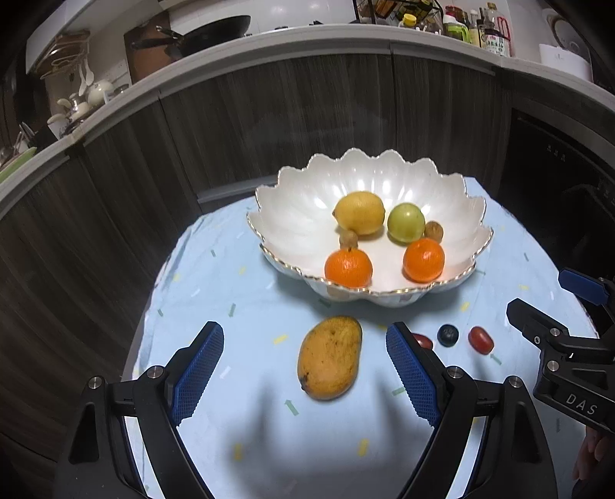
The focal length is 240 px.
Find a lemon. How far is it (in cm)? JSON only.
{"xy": [359, 212], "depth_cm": 26.5}
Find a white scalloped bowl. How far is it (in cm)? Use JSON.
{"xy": [295, 226], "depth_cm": 31.6}
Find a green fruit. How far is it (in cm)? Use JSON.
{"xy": [406, 220], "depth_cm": 25.3}
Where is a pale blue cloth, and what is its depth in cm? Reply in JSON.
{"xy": [359, 444], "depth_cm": 13.6}
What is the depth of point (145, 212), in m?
0.65
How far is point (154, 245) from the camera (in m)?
0.75
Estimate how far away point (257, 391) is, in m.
0.18
